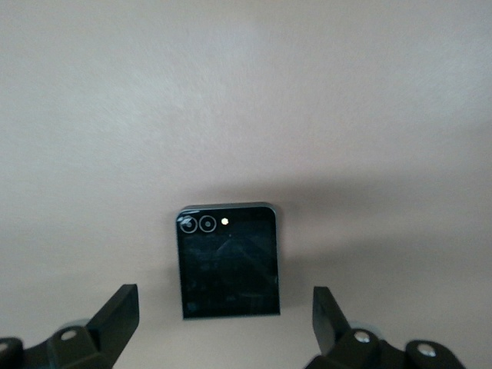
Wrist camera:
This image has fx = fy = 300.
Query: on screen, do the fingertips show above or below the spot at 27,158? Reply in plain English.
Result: In the image, the fingertips are below the spot at 27,158.
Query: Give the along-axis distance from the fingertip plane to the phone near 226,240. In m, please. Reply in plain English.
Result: Moving straight along its axis, the tool tip reaches the level of the phone near 226,240 after 0.047 meters.
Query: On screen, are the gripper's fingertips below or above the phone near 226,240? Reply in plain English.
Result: The gripper's fingertips appear below the phone near 226,240 in the photo.
